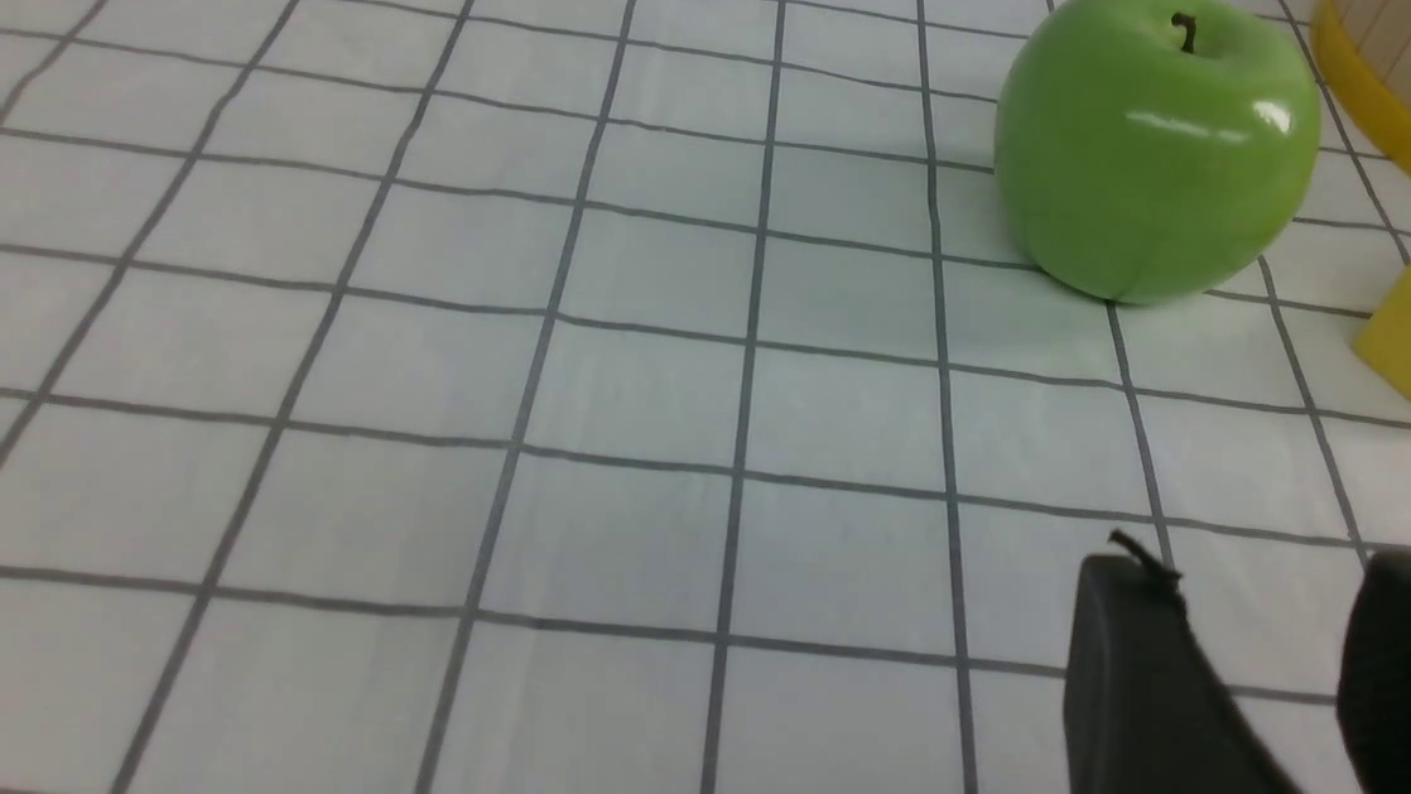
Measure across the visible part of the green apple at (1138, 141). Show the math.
Physical size ~ 7.7 cm
Edge pixels: (1000, 95), (1302, 196)
Size in the image = sqrt((1302 - 1000)**2 + (196 - 95)**2) = 318 px
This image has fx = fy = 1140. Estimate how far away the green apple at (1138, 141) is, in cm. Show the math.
Distance = focal length * physical size / size in the image = 1140 * 7.7 / 318 = 27.6 cm
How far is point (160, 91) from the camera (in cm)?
30.4
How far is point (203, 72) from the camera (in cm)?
31.2
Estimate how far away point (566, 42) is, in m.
0.350
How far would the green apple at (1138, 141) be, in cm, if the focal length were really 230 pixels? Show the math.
Distance = focal length * physical size / size in the image = 230 * 7.7 / 318 = 5.6 cm
